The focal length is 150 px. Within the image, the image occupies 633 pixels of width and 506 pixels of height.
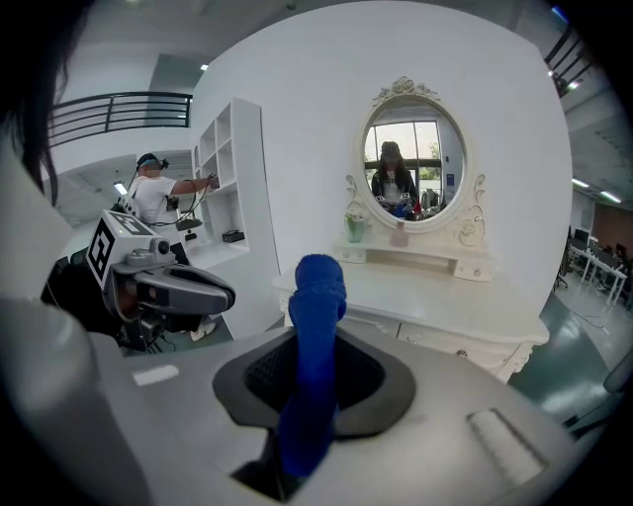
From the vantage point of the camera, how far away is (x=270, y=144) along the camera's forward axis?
948 millimetres

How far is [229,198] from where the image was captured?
4.692ft

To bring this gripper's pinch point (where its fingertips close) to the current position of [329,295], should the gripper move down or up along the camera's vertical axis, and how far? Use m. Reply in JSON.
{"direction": "up", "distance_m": 0.026}

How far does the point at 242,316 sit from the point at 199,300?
1.135 metres

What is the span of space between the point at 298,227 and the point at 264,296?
2.175ft

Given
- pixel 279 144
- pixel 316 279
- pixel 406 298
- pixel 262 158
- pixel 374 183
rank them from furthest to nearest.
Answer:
pixel 262 158 → pixel 279 144 → pixel 374 183 → pixel 406 298 → pixel 316 279

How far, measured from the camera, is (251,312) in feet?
3.679

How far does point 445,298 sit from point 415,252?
21.2cm

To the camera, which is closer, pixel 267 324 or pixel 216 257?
pixel 216 257

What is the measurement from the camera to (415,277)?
1.718ft

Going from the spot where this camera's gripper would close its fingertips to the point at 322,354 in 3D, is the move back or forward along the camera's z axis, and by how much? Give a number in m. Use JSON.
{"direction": "back", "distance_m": 0.033}

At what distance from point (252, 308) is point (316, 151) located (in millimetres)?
1224

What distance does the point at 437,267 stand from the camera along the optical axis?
0.562 meters

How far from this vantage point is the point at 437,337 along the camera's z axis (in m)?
0.308

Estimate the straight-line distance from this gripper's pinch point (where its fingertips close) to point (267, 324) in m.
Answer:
1.388

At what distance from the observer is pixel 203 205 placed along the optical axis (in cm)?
137.6

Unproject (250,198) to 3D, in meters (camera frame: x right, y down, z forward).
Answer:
(-0.476, -0.397, 1.000)

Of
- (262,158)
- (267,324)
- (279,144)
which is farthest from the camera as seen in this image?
(267,324)

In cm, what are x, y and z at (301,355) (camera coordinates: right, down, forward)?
(-0.9, 5.8, 7.5)

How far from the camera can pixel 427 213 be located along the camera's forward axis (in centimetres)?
57.7

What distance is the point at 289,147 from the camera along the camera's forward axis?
872 millimetres

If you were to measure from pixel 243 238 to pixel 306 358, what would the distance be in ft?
5.074

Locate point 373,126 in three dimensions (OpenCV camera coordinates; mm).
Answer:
(270, -598, 561)

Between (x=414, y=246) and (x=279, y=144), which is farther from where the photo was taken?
(x=279, y=144)

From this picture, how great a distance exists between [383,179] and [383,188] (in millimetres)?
43

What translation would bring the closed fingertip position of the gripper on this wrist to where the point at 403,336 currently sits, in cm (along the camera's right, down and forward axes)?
(27.0, 20.1, 27.6)

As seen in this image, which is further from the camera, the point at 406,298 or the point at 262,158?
the point at 262,158
